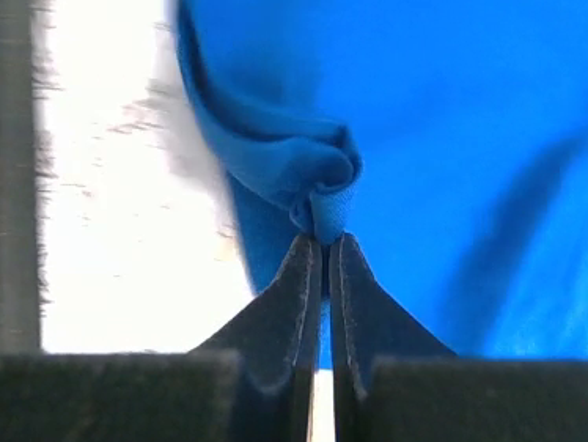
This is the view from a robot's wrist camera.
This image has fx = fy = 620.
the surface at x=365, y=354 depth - 7.9 cm
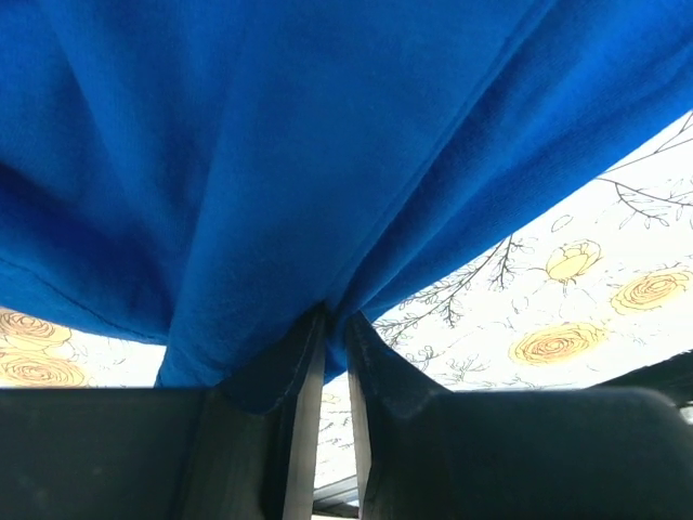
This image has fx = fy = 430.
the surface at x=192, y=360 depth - 14.4 cm
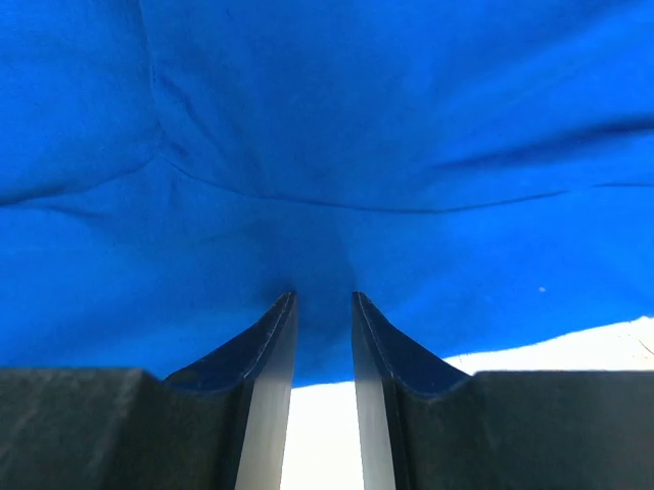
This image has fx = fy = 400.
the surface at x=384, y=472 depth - 7.0 cm
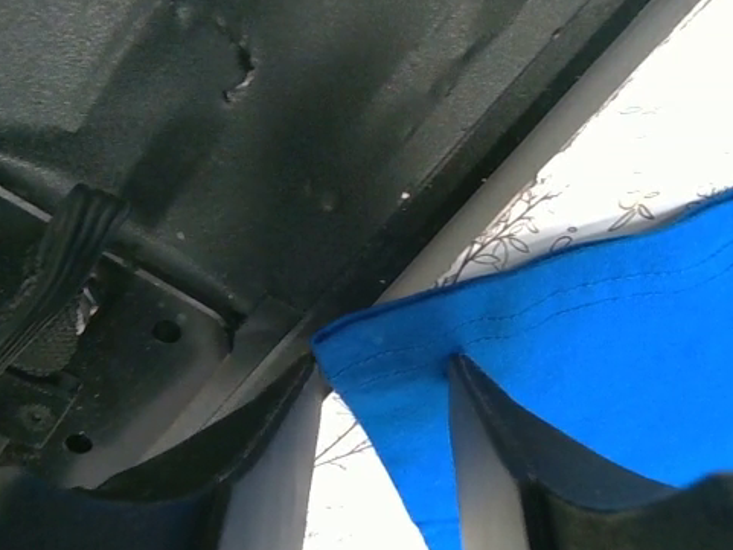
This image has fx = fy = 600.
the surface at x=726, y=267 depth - 14.0 cm
